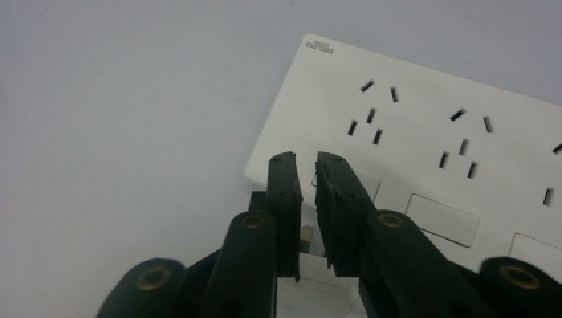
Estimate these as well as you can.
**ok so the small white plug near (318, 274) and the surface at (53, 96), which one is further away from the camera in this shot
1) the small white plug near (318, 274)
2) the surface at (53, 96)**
2

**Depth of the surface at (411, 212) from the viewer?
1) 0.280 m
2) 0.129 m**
2

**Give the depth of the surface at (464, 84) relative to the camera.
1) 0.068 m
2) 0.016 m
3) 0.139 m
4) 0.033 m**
3

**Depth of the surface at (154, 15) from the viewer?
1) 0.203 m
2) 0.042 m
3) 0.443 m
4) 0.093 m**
1

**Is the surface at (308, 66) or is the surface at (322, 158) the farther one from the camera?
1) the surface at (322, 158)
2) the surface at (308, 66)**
2

